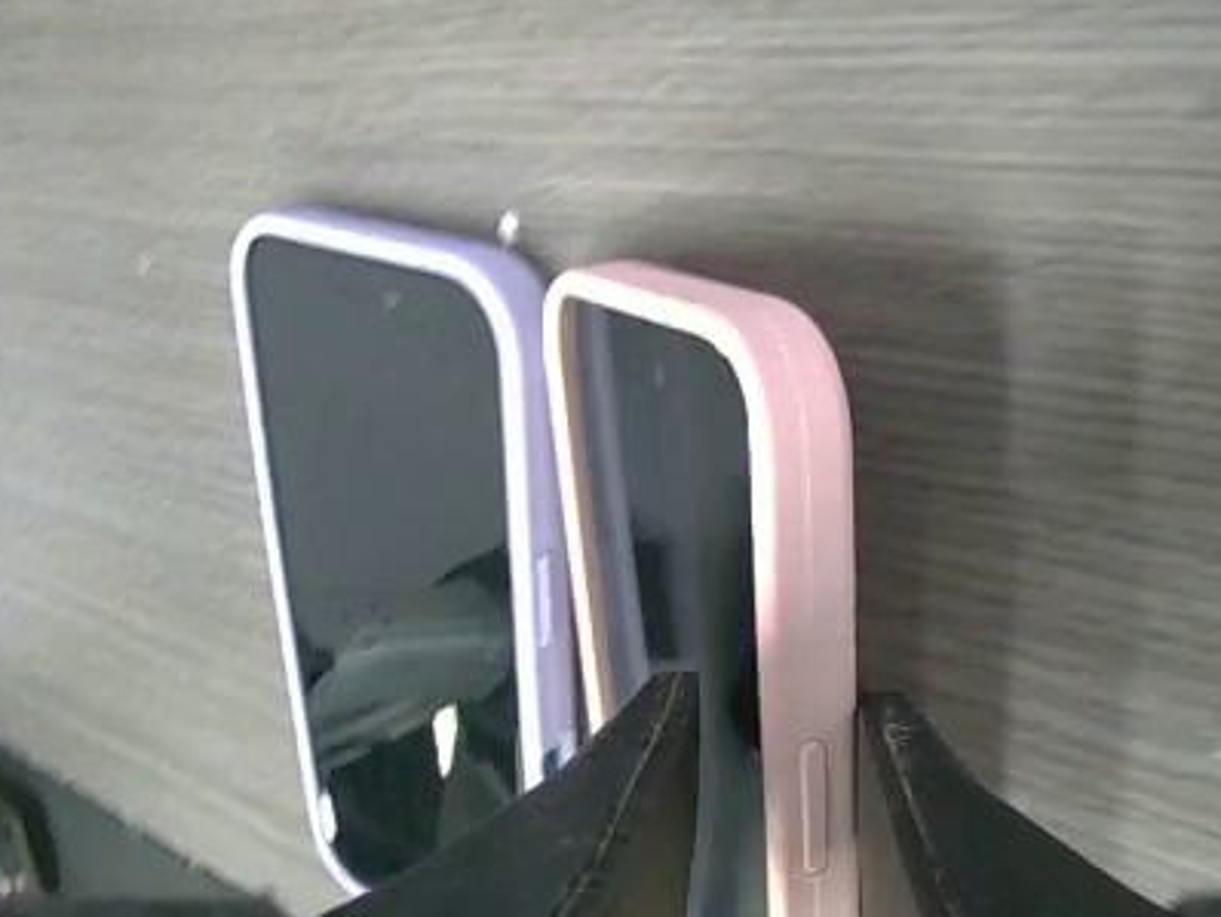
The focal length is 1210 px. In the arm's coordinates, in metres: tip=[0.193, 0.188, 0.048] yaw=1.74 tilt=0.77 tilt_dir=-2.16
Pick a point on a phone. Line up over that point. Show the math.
Phone: pixel (391, 341)
Where the gripper would land: (770, 716)
Error right in the image ≈ -0.095 m
Error up in the image ≈ 0.033 m
Image right, in the arm's axes = (cos(yaw), sin(yaw)) = (cos(1.74), sin(1.74)) = (-0.168, 0.986)
Image up, in the arm's axes = (-sin(yaw), cos(yaw)) = (-0.986, -0.168)
Move = error right × image right + error up × image up = -0.095 × (-0.168, 0.986) + 0.033 × (-0.986, -0.168) = (-0.017, -0.099) m
Target = tip + move = (0.193, 0.188) + (-0.017, -0.099) = (0.176, 0.089) m
Distance to move = √((-0.017)² + (-0.099)²) = 0.100 m
Lined up to begin with (within 0.02 m)? 0.100 ≥ 0.02, so no
